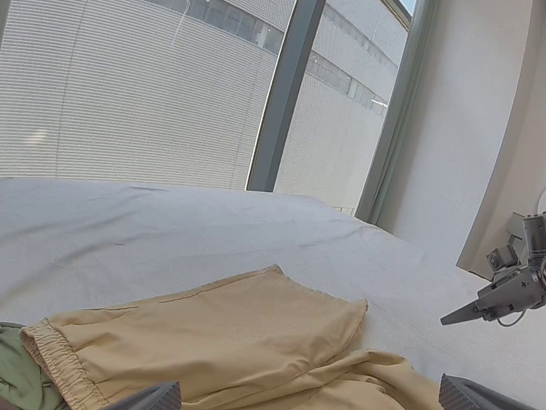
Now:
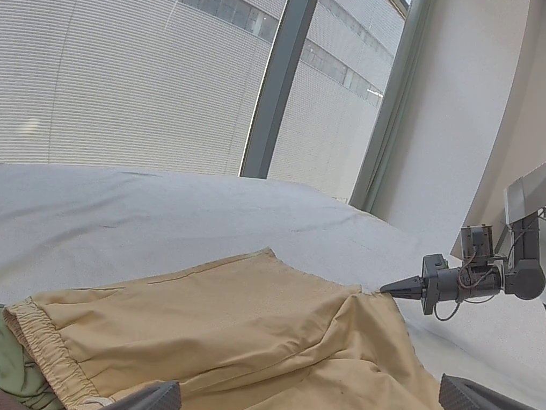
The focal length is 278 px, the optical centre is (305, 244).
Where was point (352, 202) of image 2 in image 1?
[358, 215]
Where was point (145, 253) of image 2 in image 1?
[155, 271]
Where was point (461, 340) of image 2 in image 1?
[466, 354]
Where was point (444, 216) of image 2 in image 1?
[450, 225]
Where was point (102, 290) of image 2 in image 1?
[115, 310]
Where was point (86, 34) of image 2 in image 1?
[94, 49]
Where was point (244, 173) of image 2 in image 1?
[251, 186]
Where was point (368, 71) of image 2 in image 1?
[373, 81]
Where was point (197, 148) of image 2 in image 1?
[204, 160]
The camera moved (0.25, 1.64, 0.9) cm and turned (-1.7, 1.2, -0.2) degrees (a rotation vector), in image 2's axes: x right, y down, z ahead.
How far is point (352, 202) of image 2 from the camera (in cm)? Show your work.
Match in image 1: (358, 215)
Lens distortion: small
Without the rotation = (358, 215) rotated by (1.7, -1.2, 0.2) degrees = (352, 207)
Shift in y = 207 - 202 = 5 px, too small to triangulate
Estimated depth ≈ 215.0 cm
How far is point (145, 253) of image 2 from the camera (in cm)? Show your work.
Match in image 1: (155, 271)
Lens distortion: too large to triangulate
Estimated depth ≈ 44.4 cm
